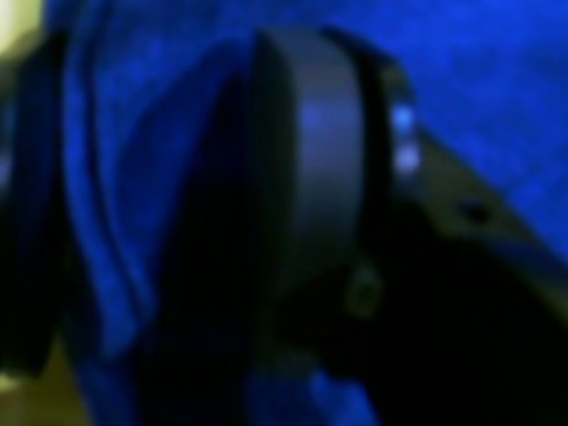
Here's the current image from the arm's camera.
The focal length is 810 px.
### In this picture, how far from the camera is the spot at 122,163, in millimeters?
108

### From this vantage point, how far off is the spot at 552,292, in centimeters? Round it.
7

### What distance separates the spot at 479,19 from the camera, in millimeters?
141

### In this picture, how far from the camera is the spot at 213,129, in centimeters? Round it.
11

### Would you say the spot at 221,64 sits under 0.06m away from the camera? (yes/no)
No

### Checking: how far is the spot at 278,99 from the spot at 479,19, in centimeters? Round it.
6

